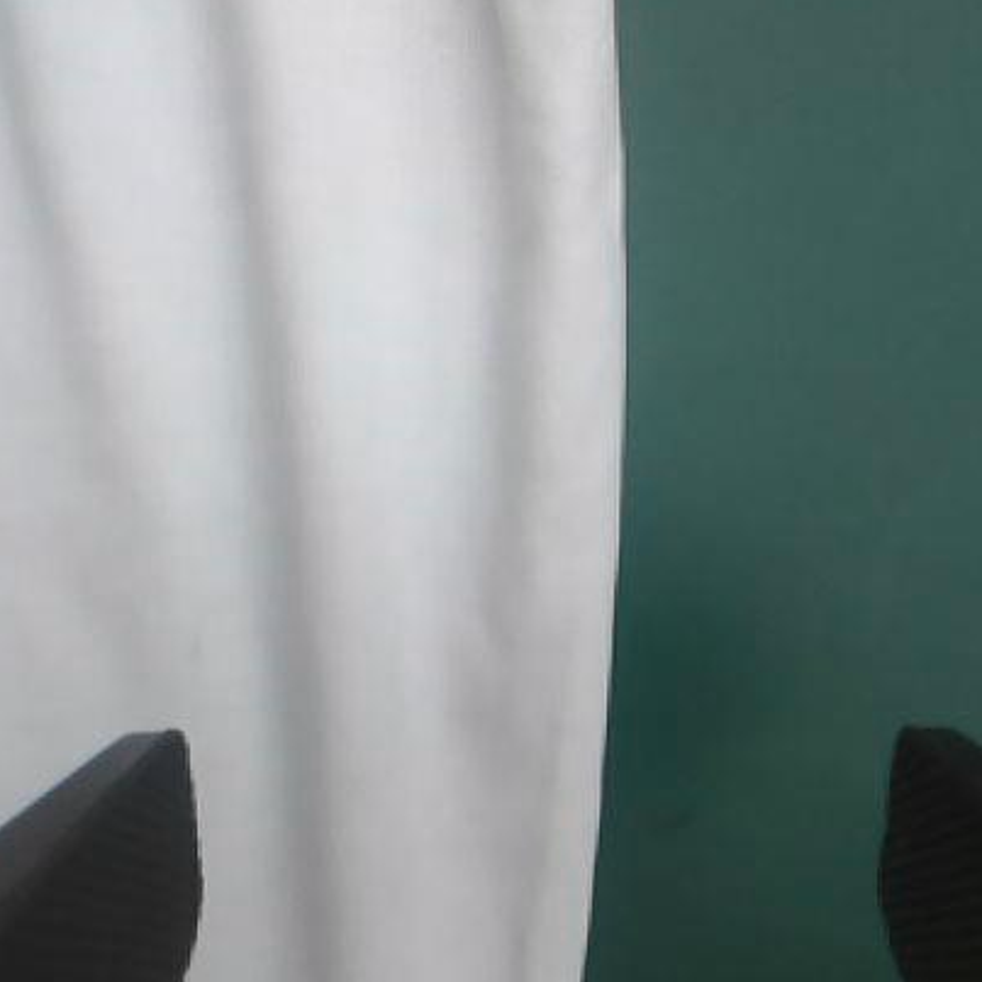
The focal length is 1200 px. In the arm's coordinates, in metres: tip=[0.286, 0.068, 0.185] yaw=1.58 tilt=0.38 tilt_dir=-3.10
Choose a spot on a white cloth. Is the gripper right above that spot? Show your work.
White cloth: pixel (183, 305)
Where the gripper would land: (531, 680)
Error right in the image ≈ -0.064 m
Error up in the image ≈ 0.068 m
Image right, in the arm's axes = (cos(yaw), sin(yaw)) = (cos(1.58), sin(1.58)) = (-0.009, 1.000)
Image up, in the arm's axes = (-sin(yaw), cos(yaw)) = (-1.000, -0.009)
Move = error right × image right + error up × image up = -0.064 × (-0.009, 1.000) + 0.068 × (-1.000, -0.009) = (-0.067, -0.065) m
Target = tip + move = (0.286, 0.068) + (-0.067, -0.065) = (0.219, 0.003) m
Distance to move = √((-0.067)² + (-0.065)²) = 0.093 m
Lined up (within 0.02 m)? 0.093 ≥ 0.02, so no
